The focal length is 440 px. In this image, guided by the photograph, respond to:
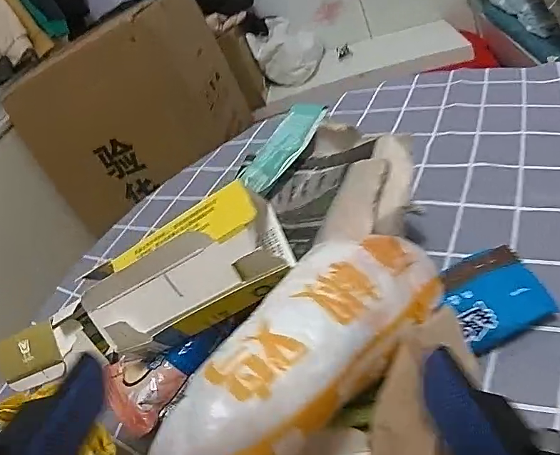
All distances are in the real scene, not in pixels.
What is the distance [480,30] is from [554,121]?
1.269 meters

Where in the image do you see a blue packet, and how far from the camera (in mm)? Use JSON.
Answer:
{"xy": [498, 308], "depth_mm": 169}

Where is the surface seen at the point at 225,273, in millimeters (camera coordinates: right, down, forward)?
(-22, 19, 182)

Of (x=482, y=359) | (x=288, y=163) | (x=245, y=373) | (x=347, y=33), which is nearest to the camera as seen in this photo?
(x=245, y=373)

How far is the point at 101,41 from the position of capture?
76.4 cm

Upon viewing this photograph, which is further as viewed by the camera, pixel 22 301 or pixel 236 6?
pixel 236 6

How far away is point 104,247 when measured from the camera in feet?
1.182

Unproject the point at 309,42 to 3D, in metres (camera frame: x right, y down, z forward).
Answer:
(0.095, -0.579, 1.298)

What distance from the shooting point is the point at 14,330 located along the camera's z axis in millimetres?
821

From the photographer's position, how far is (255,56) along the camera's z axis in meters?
1.253

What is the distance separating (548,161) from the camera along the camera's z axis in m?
0.235

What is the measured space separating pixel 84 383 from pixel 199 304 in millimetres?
93

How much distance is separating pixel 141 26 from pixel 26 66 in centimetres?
56.1

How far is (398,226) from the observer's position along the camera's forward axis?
18.8cm

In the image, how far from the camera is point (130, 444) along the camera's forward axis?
0.199 meters

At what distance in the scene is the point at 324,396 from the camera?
109mm

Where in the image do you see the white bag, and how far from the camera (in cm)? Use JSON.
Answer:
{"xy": [298, 358], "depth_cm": 10.9}

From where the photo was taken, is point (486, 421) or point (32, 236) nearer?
point (486, 421)

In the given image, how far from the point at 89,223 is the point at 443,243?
1.053 m
